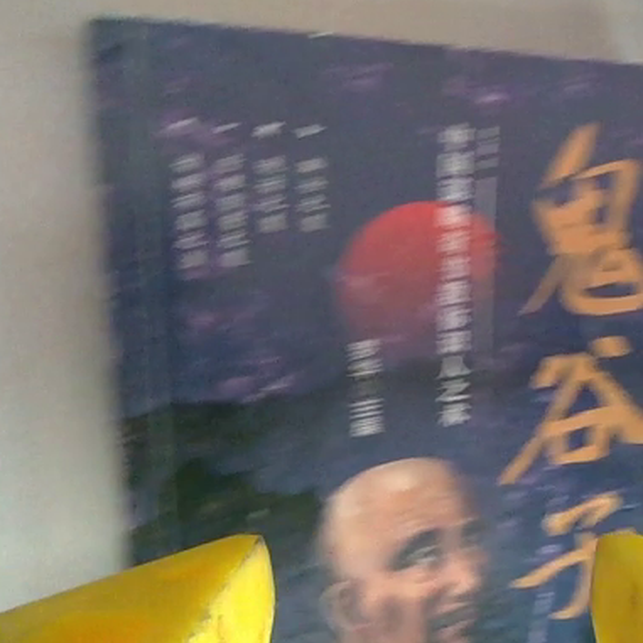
Prompt: What's the vertical misalignment between the gripper heading and the book at (414, 272), seen in the wrist cam in inches?
Response: up 0.7

Prompt: How deep is the book at (414, 272) relative to the fingertips, in the gripper's pointing direction in inches? Leave out the unit.
Response: 2.6

